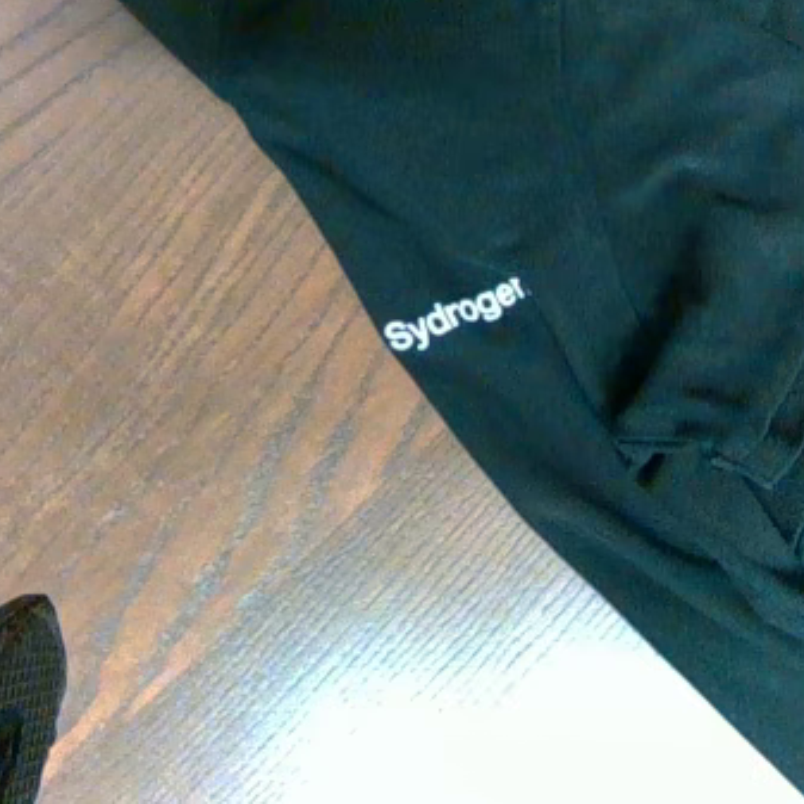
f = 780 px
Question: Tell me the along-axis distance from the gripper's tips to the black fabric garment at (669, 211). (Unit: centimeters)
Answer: 22.4 centimeters

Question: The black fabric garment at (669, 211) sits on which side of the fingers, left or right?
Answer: Right

